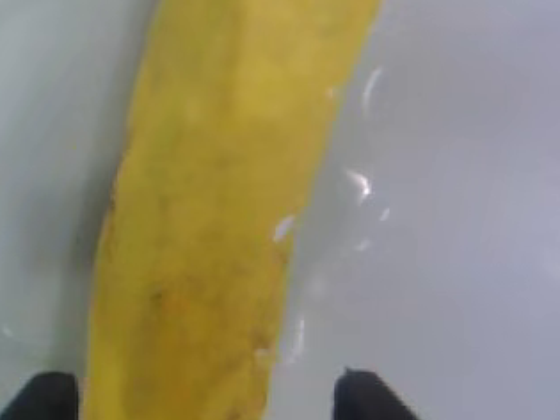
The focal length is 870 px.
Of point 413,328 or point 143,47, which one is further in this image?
point 413,328

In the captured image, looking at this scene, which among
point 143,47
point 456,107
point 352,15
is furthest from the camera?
point 456,107

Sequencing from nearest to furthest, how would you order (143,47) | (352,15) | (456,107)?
1. (352,15)
2. (143,47)
3. (456,107)

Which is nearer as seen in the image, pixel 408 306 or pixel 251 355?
pixel 251 355

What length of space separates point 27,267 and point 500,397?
0.155m

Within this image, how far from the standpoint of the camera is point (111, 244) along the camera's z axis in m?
0.173

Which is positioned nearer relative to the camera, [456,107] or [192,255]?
[192,255]

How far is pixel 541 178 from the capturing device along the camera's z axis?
234mm

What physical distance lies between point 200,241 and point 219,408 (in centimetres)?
3.3

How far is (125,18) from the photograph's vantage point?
0.590ft

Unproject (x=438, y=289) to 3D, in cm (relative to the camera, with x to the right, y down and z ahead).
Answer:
(4.0, 2.0, 23.0)

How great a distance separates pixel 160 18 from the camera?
6.69 inches

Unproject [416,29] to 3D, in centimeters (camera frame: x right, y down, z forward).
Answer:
(3.1, -4.1, 20.2)

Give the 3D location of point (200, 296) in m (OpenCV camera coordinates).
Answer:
(-0.015, 0.017, 0.167)

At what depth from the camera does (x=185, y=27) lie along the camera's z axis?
0.534ft

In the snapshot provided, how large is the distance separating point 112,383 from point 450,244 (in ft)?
0.322

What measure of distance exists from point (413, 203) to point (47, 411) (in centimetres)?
13.2

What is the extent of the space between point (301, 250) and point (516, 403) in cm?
10.3

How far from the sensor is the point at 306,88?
6.55 inches

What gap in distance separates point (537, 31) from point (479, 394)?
0.358 ft

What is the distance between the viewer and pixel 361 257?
0.718ft

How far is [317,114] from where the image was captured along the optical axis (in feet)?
0.562

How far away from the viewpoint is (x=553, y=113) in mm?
228
